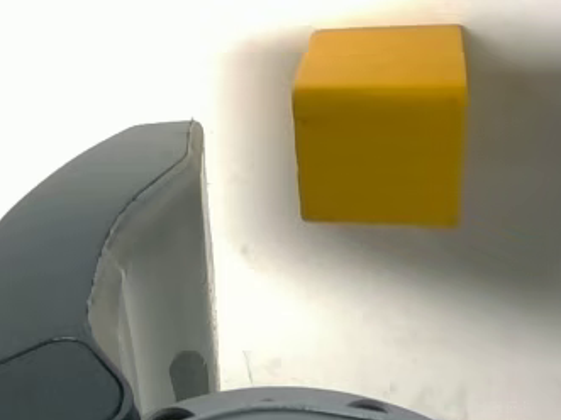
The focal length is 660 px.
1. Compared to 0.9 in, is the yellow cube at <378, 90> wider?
Yes
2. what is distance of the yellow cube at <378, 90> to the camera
Somewhere near 6.1 in.
